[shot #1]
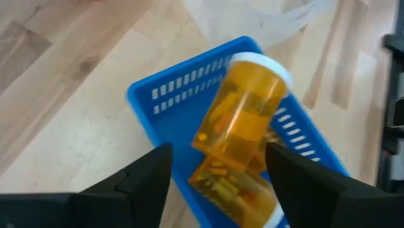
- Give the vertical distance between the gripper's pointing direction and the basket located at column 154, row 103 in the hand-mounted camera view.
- up by 0.7 cm
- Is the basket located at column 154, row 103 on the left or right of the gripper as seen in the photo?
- left
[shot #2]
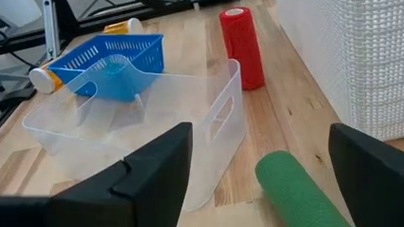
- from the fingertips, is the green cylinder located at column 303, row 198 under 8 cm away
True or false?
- false
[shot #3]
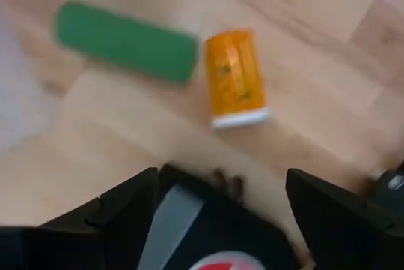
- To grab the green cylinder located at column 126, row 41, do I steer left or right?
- left
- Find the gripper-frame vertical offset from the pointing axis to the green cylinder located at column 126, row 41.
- up by 5.8 cm
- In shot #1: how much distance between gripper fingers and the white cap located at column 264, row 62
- 6.8 cm
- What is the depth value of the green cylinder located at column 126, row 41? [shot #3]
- 17.7 cm
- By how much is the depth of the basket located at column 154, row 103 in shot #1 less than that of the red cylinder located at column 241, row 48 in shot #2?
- 20.1 cm
